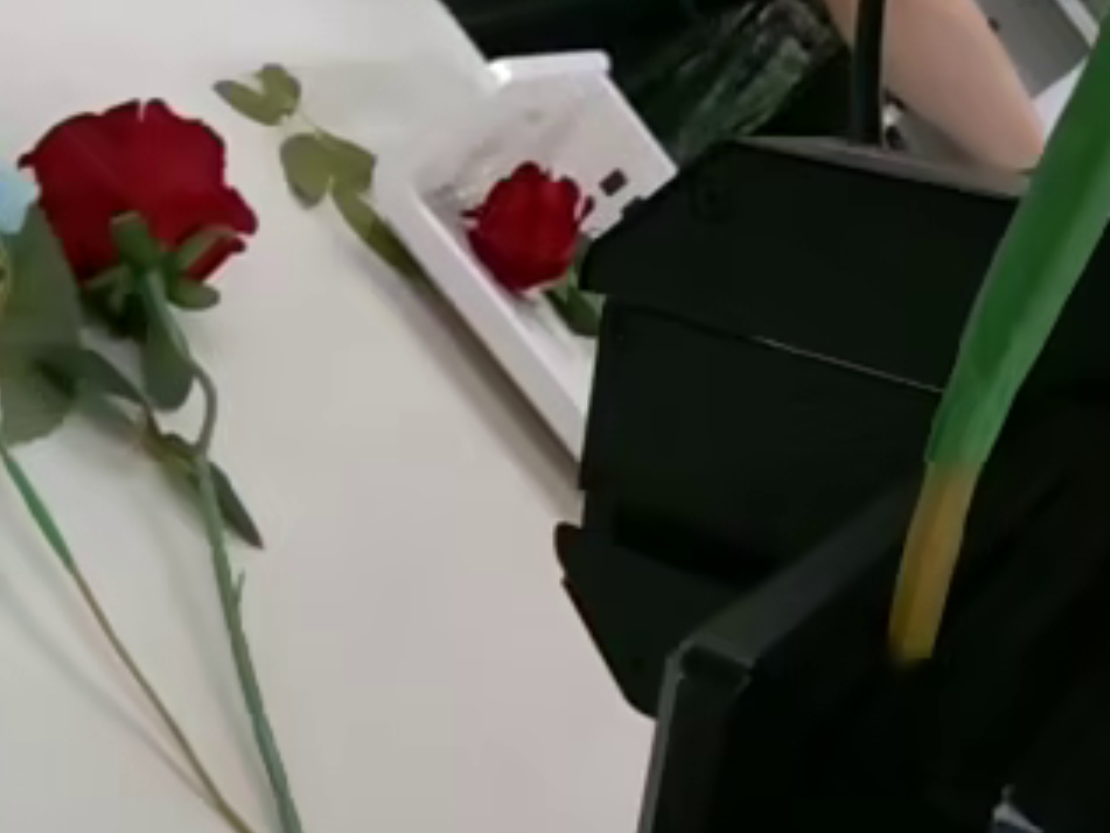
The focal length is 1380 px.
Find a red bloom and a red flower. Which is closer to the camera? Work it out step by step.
Red bloom: pixel (82, 176), depth: about 51.2 cm
Red flower: pixel (533, 225), depth: about 80.1 cm
Depths: 51.2 < 80.1
Closer: red bloom
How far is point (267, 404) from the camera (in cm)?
62.0
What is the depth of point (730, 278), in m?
0.140
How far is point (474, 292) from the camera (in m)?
0.787
